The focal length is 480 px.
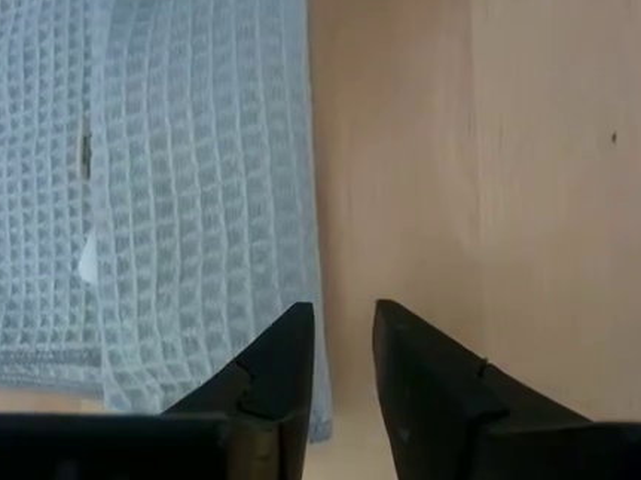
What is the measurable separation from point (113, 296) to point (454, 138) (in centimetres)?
11.4

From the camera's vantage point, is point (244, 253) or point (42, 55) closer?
point (244, 253)

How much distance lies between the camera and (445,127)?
0.148 meters

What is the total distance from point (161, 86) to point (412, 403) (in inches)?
4.81

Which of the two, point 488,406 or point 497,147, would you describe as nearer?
point 488,406

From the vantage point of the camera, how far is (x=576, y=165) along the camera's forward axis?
137 mm

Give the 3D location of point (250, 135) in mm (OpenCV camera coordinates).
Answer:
(-21, -31, 144)

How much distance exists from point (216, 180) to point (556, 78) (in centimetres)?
10.3

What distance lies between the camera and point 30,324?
0.571 ft

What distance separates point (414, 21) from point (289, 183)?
67mm

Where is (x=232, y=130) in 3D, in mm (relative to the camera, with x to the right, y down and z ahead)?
(-27, -33, 144)

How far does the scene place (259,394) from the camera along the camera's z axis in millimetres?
64

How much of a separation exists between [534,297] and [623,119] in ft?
0.180

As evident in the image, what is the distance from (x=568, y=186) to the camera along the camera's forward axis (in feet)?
0.450

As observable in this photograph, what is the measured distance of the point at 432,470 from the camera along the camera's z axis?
7.2 cm

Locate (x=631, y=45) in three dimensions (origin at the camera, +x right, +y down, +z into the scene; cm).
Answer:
(8.7, -5.4, 13.7)

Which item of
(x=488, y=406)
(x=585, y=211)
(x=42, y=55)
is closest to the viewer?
(x=488, y=406)

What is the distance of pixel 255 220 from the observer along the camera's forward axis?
14.0 centimetres

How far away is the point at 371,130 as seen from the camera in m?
0.153

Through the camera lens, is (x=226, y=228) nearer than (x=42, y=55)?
Yes

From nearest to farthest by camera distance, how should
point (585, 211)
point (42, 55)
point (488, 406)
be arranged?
point (488, 406)
point (585, 211)
point (42, 55)

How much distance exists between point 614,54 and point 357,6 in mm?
78

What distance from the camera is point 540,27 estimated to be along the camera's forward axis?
14.4 cm
